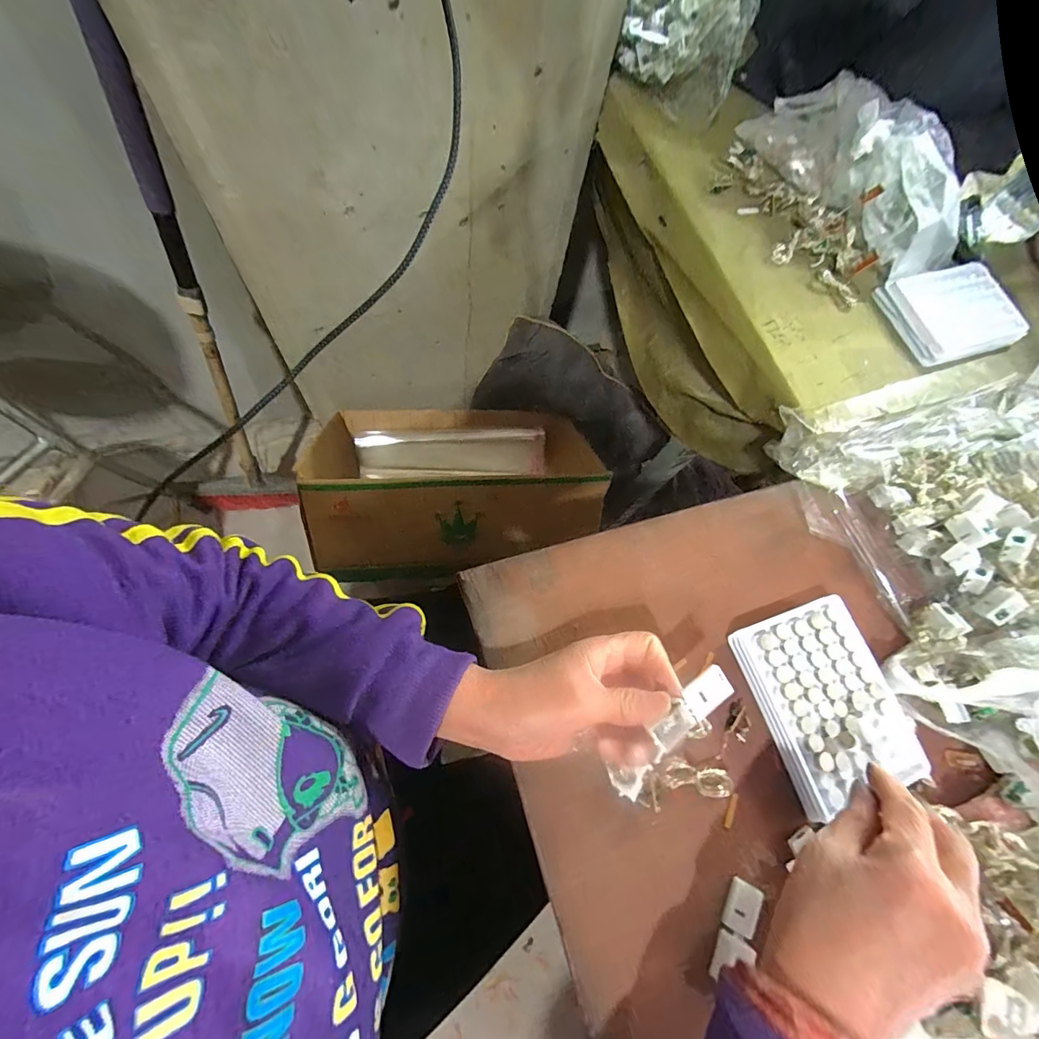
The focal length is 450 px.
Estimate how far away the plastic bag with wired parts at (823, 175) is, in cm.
43.6
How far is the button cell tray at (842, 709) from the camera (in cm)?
32.1
